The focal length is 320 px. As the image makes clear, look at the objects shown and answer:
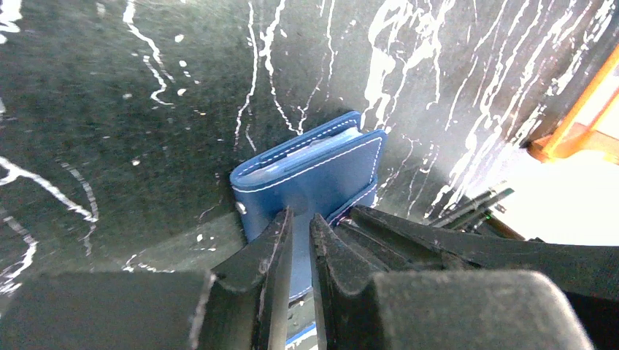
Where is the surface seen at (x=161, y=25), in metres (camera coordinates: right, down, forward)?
(-0.040, -0.043, 0.089)

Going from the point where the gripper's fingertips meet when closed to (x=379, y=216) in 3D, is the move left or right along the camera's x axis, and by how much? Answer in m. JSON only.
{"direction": "right", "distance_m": 0.041}

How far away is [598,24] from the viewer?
0.289m

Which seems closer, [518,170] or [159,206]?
[159,206]

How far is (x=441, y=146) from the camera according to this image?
24.5cm

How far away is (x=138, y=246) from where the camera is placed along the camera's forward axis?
129 mm

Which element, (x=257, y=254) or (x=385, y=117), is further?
(x=385, y=117)

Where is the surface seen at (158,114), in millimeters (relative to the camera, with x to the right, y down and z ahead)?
(-47, -21, 103)

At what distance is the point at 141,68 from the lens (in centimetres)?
9.2

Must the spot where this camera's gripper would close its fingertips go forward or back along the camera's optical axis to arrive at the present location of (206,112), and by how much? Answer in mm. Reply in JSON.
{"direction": "back", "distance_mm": 37}

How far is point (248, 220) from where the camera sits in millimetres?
145

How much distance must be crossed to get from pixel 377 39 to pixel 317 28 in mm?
36

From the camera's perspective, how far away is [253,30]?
10.5cm

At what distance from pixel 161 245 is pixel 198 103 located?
0.067m

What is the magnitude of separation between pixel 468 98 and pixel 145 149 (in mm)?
213

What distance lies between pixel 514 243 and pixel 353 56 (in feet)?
0.329

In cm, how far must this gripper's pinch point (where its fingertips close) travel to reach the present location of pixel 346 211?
3.6

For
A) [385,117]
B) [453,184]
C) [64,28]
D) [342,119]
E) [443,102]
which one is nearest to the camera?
[64,28]

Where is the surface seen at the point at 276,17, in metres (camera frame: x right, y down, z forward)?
(-0.009, -0.055, 0.107)

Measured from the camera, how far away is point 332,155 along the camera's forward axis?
142 millimetres

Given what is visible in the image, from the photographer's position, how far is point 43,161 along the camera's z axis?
9.1cm

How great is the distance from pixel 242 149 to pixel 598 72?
389 millimetres

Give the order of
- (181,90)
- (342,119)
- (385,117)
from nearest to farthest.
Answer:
(181,90) → (342,119) → (385,117)

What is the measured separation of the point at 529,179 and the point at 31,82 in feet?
2.100

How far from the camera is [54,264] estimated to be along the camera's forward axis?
112mm

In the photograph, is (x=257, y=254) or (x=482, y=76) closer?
(x=257, y=254)

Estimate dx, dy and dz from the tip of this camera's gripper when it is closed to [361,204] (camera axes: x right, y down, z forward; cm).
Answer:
(3.5, -0.3, 2.9)
